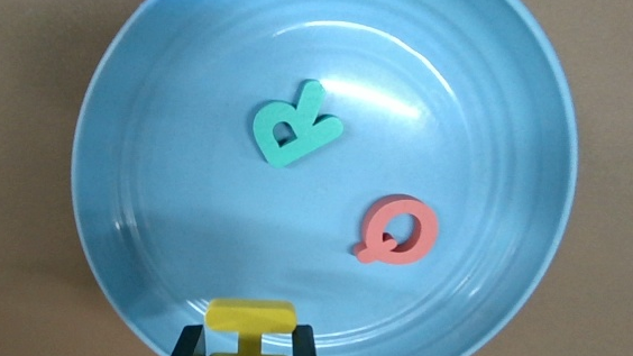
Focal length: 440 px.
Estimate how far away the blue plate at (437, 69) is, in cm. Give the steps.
True size ≈ 18.8 cm
Opposite edges: (82, 108), (572, 192)
Size in pixels = √((572 - 82)² + (192 - 108)²) = 497 px
Depth = focal length × true size / size in pixels = 440 × 18.8 / 497 = 16.6 cm
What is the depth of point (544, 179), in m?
0.175
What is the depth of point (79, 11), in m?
0.168
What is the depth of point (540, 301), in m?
0.217
